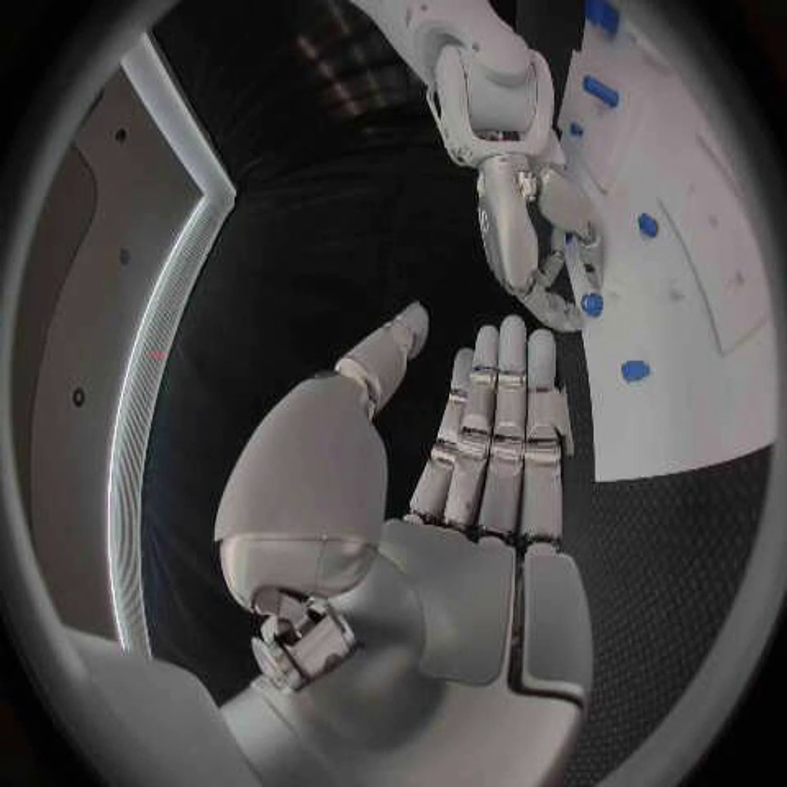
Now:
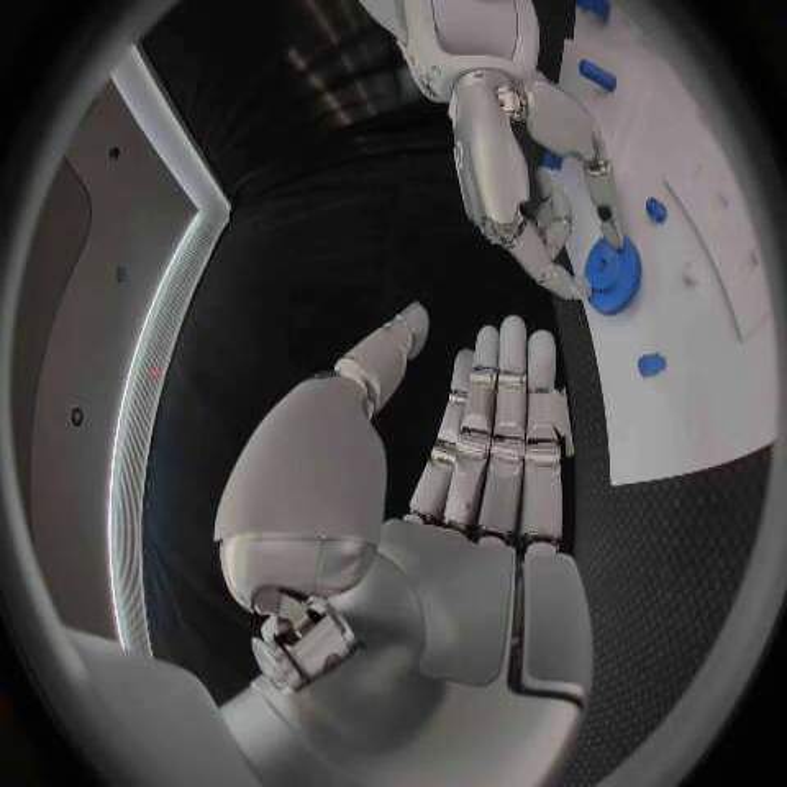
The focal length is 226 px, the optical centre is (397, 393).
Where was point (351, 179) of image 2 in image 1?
[357, 170]
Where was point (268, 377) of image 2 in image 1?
[269, 364]
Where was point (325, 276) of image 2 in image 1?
[328, 266]
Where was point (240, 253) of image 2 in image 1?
[244, 239]
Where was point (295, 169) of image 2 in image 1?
[301, 158]
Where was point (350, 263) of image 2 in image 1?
[353, 254]
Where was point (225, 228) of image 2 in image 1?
[230, 213]
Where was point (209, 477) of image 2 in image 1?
[208, 460]
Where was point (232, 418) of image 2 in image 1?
[232, 403]
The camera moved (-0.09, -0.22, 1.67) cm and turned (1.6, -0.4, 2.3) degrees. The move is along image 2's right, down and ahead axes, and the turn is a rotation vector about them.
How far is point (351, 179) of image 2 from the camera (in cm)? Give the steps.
Same point in image 1: (357, 170)
Lens distortion: too large to triangulate
Estimated depth ~ 110.1 cm
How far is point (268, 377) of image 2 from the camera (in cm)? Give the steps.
Same point in image 1: (269, 364)
Lens distortion: too large to triangulate
Estimated depth ~ 69.6 cm
